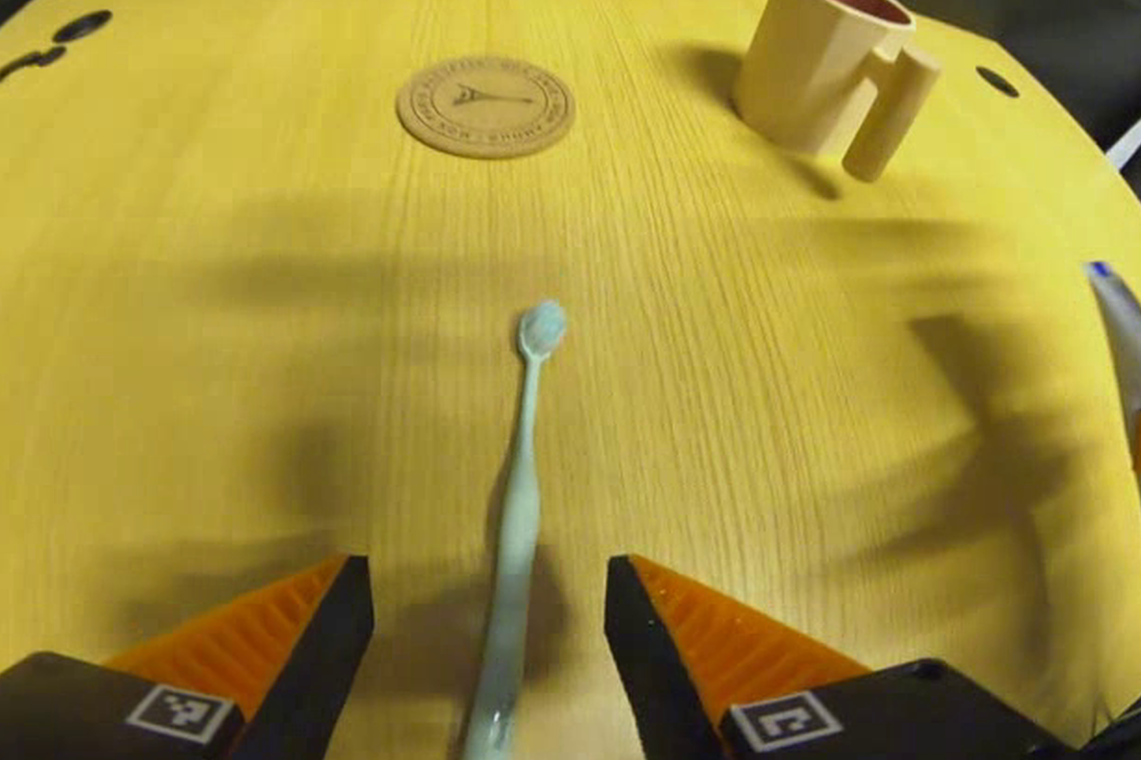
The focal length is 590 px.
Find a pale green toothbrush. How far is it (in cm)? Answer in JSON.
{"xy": [513, 534], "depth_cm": 16.3}
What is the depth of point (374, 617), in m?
0.149
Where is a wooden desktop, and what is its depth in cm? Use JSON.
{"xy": [90, 365], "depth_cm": 18.6}
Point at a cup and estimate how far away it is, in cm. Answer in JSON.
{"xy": [833, 67], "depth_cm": 23.4}
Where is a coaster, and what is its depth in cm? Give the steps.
Location: (485, 110)
Opposite edges: (396, 107), (573, 107)
Apparent span = 573 − 396 = 177 px
Physical span ≈ 9.0 cm
Distance from the camera = focal length × physical span ÷ apparent span = 590 × 9.0 ÷ 177 = 30.0 cm
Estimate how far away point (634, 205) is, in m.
0.253
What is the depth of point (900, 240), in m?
0.256
